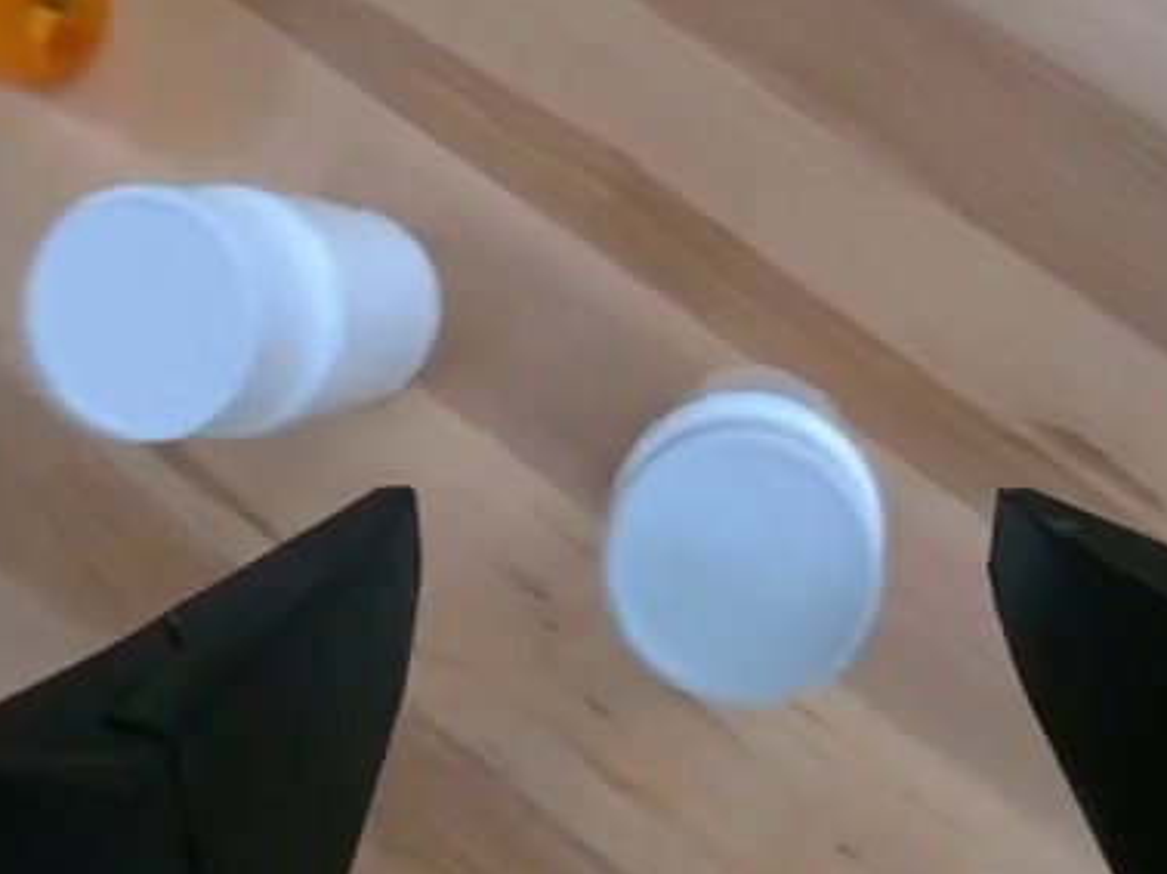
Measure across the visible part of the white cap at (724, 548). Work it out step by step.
Physical size: about 3.4 cm
Edge pixels: (609, 548), (881, 548)
Apparent size = 881 - 609 = 272 px
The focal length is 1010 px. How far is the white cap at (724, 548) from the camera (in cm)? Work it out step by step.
Distance from the camera = focal length * physical size / apparent size = 1010 * 3.4 / 272 = 12.6 cm
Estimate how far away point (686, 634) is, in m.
0.127
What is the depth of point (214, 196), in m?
0.143
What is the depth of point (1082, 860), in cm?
19.1
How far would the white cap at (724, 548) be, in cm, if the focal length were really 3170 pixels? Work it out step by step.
Distance from the camera = focal length * physical size / apparent size = 3170 * 3.4 / 272 = 39.6 cm
